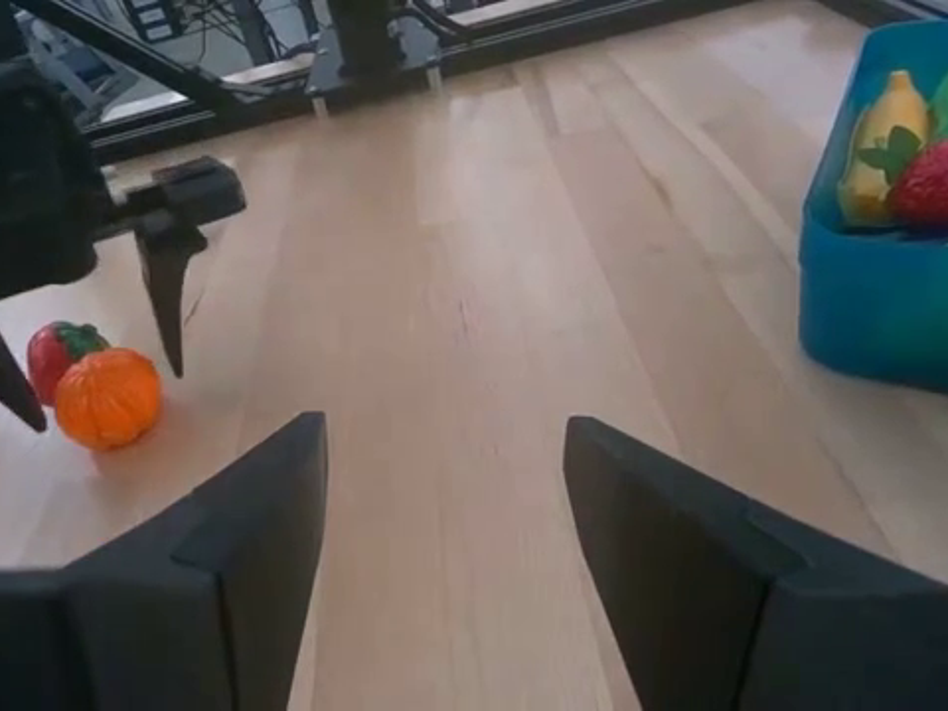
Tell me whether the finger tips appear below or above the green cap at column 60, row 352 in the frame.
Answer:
The finger tips appear below the green cap at column 60, row 352 in the frame.
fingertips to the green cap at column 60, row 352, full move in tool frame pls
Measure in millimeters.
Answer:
Shift 184 mm left, 63 mm down and 221 mm forward.
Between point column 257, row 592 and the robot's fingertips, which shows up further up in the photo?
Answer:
In the photo, the robot's fingertips appear further up.
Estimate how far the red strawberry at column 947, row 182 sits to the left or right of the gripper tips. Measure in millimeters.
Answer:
About 203 mm right, I think.
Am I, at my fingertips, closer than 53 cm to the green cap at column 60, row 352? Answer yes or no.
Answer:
yes
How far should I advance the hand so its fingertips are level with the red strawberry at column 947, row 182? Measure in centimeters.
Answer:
About 15 cm along the axis.
